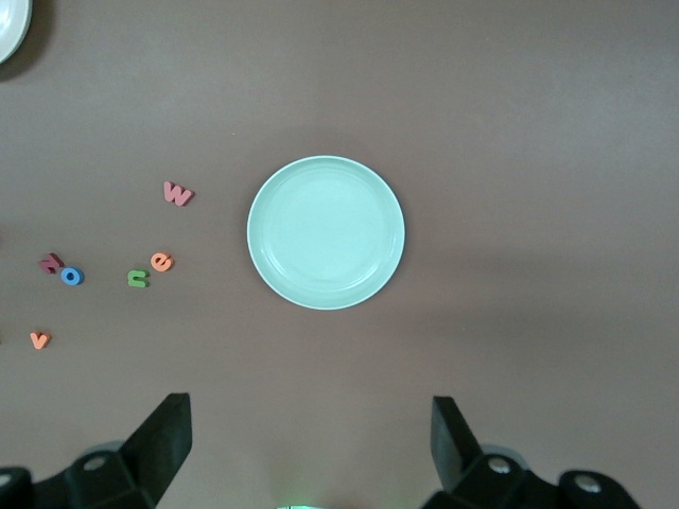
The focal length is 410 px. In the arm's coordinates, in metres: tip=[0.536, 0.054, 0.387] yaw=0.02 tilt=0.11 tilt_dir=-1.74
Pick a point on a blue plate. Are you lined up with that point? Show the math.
Blue plate: pixel (326, 228)
Spot straight below the gripper: (336, 237)
Error right in the picture: about -0.014 m
Error up in the picture: about 0.011 m
Picture right, in the arm's axes = (cos(yaw), sin(yaw)) = (cos(0.02), sin(0.02)) = (1.000, 0.020)
Picture up, in the arm's axes = (-sin(yaw), cos(yaw)) = (-0.020, 1.000)
Move = error right * picture right + error up * picture up = -0.014 * (1.000, 0.020) + 0.011 * (-0.020, 1.000) = (-0.014, 0.011) m
Goal = tip + move = (0.536, 0.054) + (-0.014, 0.011) = (0.522, 0.065) m
Distance to move = sqrt((-0.014)^2 + 0.011^2) = 0.018 m
Lined up (within 0.02 m)? 0.018 < 0.02, so yes
